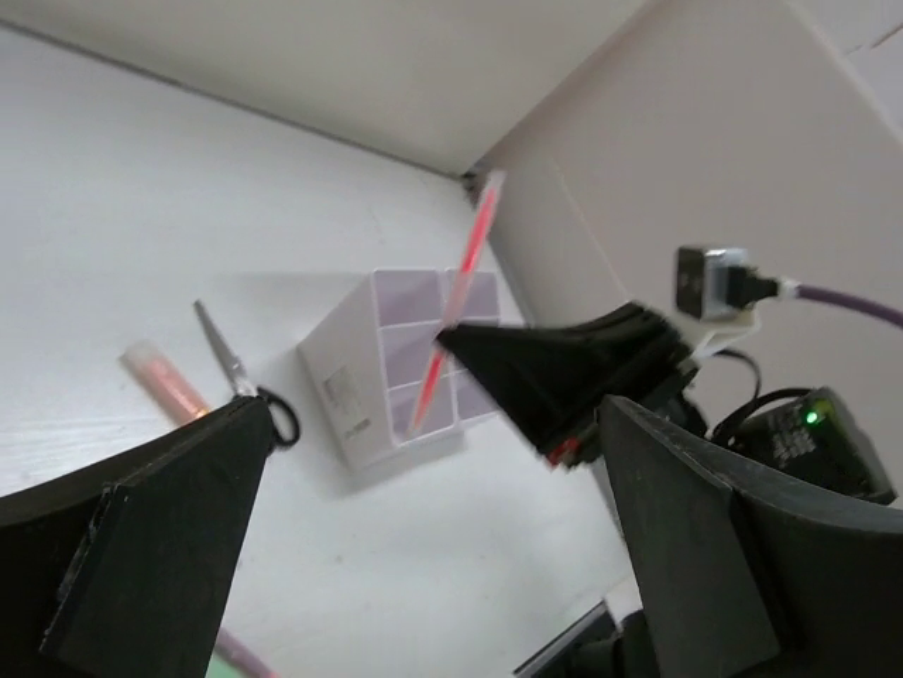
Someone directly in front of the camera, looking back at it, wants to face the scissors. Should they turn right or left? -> Right.
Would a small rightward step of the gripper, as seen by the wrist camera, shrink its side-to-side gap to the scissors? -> No.
